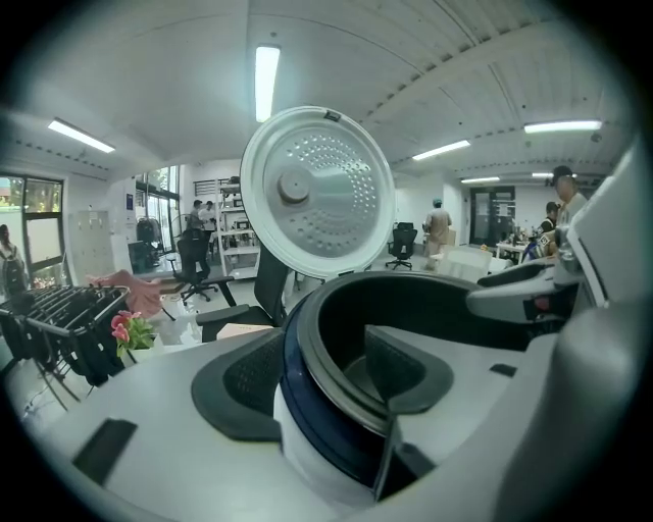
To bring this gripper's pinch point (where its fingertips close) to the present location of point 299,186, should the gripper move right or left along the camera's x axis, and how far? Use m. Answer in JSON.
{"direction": "left", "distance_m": 0.041}

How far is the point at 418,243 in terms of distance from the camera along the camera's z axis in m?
4.663

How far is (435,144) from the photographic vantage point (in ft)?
8.352

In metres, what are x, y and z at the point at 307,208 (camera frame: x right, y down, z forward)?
(-0.024, -0.066, 0.210)

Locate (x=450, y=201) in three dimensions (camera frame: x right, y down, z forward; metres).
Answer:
(4.060, -1.755, 4.000)

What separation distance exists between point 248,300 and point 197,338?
37.77 inches

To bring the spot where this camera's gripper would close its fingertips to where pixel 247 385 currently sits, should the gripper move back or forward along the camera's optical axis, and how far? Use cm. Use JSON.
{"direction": "back", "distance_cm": 5.7}

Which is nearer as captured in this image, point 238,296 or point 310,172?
point 310,172

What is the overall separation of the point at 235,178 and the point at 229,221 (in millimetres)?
840

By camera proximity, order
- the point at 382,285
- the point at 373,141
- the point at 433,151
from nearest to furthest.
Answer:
1. the point at 382,285
2. the point at 373,141
3. the point at 433,151

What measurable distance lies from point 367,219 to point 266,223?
0.573ft

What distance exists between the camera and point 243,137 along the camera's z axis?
2.198 meters

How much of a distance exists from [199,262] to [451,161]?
6.198 meters

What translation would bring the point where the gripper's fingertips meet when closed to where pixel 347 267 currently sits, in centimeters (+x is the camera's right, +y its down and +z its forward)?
(2.7, -3.5, 12.7)

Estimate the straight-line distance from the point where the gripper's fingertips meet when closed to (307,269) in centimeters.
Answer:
10.7

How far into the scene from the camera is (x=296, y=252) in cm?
20.4

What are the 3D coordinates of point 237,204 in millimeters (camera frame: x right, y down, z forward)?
(-1631, -957, 2571)

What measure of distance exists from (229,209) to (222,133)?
1.392 m

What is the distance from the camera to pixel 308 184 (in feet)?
0.657

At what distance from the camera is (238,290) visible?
2453 mm

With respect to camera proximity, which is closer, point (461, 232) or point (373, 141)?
point (373, 141)

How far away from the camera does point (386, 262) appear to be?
12.722 ft

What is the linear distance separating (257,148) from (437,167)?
561.0 centimetres

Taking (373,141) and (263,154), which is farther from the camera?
(373,141)

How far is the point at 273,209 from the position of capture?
0.186 meters

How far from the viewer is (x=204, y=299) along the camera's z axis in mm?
2052

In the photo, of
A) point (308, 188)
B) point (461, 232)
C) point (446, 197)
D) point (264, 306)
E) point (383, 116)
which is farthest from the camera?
point (461, 232)
